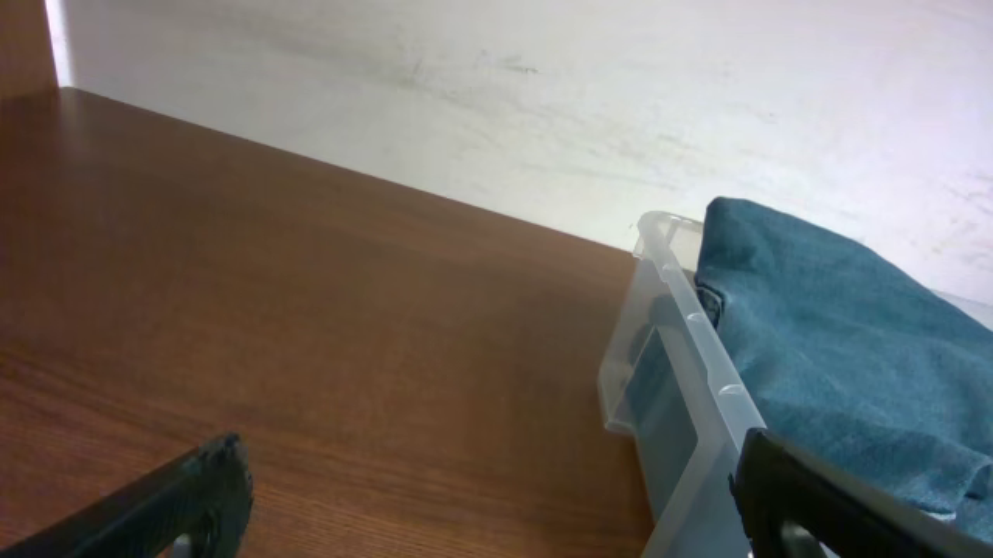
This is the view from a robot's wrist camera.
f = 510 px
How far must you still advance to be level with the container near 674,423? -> ~154 millimeters
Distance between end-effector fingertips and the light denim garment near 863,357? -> ~280 millimeters
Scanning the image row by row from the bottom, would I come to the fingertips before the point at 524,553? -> no
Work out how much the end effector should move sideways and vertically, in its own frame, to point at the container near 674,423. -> 103 millimeters right; 131 millimeters down
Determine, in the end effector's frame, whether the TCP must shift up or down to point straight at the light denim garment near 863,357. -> down
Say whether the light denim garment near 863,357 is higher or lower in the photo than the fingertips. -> higher
